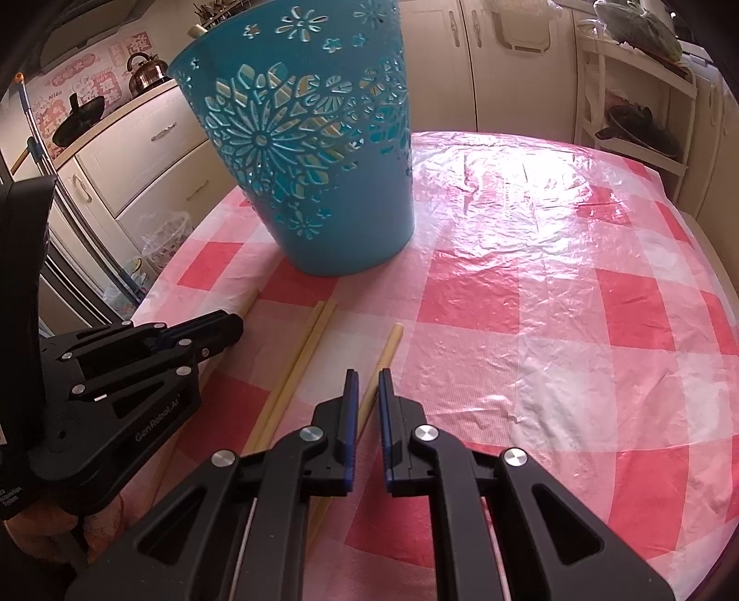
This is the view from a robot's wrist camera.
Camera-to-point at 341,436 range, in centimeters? 8 centimeters
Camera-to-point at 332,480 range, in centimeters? 7 centimeters
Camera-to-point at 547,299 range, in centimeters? 14 centimeters
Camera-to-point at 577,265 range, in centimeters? 14 centimeters
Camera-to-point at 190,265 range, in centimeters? 23 centimeters
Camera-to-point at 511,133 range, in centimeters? 78 centimeters
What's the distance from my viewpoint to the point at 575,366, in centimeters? 11 centimeters
